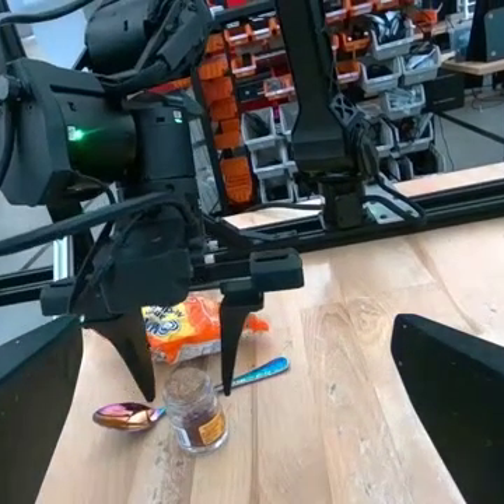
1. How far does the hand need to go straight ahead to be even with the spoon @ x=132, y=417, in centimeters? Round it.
Around 20 cm
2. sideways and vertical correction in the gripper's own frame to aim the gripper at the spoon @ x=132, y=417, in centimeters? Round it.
6 cm left, 20 cm down
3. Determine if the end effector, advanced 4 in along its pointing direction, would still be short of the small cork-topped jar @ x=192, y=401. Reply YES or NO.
YES
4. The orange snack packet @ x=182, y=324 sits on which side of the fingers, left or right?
Left
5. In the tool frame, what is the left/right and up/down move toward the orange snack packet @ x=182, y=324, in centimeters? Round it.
2 cm left, 15 cm down
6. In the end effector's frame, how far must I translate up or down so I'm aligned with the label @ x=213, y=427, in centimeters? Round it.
18 cm down
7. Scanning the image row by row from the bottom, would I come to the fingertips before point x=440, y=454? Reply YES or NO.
NO
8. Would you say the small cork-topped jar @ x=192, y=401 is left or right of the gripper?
Left
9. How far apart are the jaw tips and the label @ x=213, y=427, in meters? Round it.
Around 0.25 m
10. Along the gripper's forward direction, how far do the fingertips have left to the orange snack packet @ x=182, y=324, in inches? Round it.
Around 10 in
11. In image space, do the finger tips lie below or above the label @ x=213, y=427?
Above
